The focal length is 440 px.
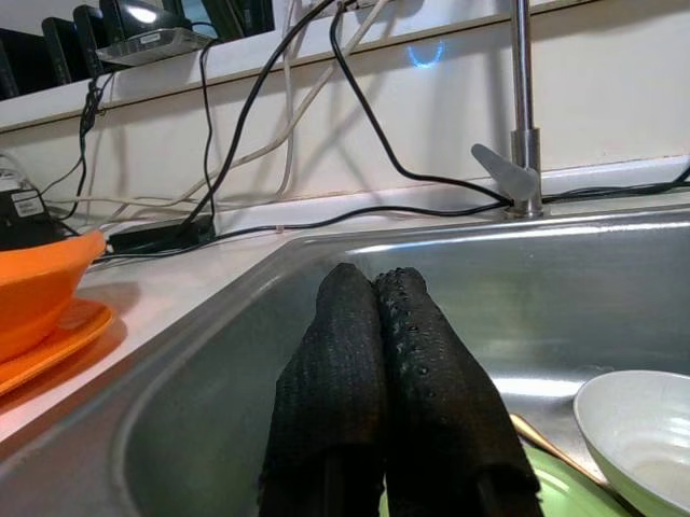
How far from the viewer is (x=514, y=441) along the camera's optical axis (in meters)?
0.062

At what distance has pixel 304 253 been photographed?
1.523 ft

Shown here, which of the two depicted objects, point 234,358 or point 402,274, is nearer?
point 402,274

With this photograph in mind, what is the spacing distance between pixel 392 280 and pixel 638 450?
35.6cm

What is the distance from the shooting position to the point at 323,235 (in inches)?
20.09

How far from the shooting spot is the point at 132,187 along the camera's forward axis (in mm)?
658

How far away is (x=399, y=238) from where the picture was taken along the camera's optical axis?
46.1cm

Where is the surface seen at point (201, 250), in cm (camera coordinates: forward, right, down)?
(55.7, -18.7, -0.4)

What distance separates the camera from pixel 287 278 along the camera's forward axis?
420 millimetres

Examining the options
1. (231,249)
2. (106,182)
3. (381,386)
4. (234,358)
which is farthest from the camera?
(106,182)

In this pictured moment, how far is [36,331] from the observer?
301 millimetres

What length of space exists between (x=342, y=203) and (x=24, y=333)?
37.0 cm

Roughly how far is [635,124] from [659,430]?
12.10 inches

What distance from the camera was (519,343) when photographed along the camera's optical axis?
0.449 meters

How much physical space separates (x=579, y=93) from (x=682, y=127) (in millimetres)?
110

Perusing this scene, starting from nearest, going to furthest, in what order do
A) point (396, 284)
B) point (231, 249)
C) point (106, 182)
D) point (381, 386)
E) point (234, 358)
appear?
point (381, 386) < point (396, 284) < point (234, 358) < point (231, 249) < point (106, 182)

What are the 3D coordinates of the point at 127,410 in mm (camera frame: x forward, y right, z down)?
(227, -115, 83)

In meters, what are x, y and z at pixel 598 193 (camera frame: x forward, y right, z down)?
(0.470, 0.275, -0.066)

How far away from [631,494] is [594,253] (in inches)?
8.19

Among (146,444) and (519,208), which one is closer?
(146,444)

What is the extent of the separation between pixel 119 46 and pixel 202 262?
282 mm

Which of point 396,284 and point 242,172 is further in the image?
point 242,172

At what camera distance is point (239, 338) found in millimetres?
343
